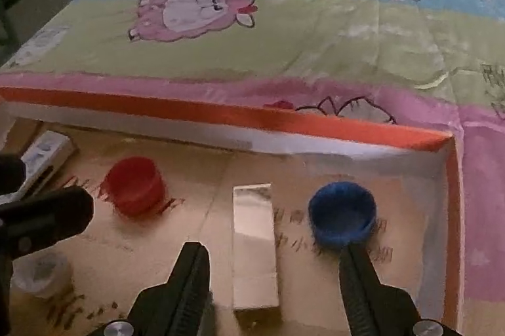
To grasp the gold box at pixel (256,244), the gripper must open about 1.8 cm.
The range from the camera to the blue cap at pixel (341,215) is 18.0 cm.
